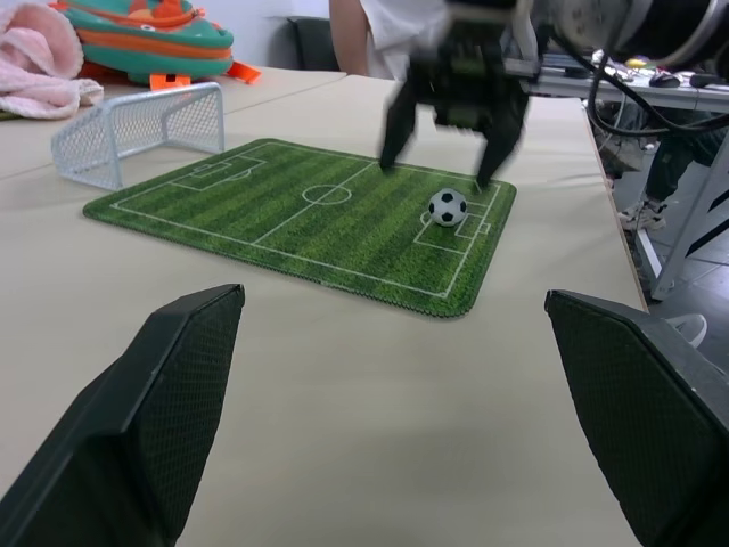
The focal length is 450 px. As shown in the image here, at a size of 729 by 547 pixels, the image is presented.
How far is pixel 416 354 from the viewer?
171 mm

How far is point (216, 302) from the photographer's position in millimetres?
87

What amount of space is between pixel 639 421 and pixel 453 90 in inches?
8.95

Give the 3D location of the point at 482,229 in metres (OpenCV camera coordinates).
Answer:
(0.070, -0.027, 0.267)

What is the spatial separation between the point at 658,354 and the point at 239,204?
252mm

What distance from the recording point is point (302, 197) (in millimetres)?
296

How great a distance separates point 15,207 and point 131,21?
49.3 centimetres

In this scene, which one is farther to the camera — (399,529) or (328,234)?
(328,234)

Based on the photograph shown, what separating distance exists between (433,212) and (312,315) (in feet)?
0.372

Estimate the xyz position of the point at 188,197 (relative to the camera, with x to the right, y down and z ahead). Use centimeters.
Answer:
(-11.2, -5.0, 28.6)

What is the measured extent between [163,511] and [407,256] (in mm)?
183

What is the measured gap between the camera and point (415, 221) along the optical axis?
0.272 m

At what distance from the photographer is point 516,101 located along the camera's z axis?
0.262 metres

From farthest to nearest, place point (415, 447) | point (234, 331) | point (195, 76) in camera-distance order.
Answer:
point (195, 76)
point (415, 447)
point (234, 331)

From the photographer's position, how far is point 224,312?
91 mm

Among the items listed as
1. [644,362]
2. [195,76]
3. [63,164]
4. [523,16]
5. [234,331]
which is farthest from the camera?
[195,76]

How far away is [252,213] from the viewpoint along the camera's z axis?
0.885 ft

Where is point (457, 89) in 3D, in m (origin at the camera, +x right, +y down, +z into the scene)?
(0.053, -0.106, 0.256)

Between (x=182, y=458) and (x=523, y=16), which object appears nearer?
(x=182, y=458)

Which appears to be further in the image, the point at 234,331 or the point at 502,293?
the point at 502,293

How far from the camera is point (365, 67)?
43.49 inches

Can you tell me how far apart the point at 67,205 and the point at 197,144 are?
0.445 ft

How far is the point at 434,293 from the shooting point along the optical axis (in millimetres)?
205
